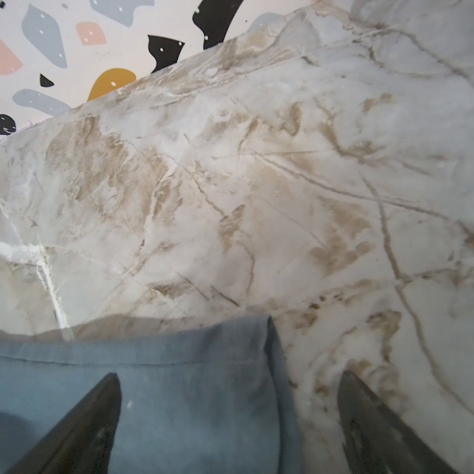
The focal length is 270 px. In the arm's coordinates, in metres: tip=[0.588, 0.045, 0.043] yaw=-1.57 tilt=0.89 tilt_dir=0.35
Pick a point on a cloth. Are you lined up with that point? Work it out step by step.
Cloth: pixel (210, 367)
Going straight down, the gripper lands at: (243, 380)
Gap right in the image ≈ -0.015 m
Gap up in the image ≈ 0.004 m
Image right, in the arm's axes = (cos(yaw), sin(yaw)) = (cos(-1.57), sin(-1.57)) = (0.001, -1.000)
Image up, in the arm's axes = (-sin(yaw), cos(yaw)) = (1.000, 0.001)
Move = gap right × image right + gap up × image up = -0.015 × (0.001, -1.000) + 0.004 × (1.000, 0.001) = (0.004, 0.015) m
New position = tip + move = (0.588, 0.045) + (0.004, 0.015) = (0.592, 0.060) m
Length of the move = √(0.004² + 0.015²) = 0.016 m
Lined up (within 0.02 m)? 0.016 < 0.02, so yes
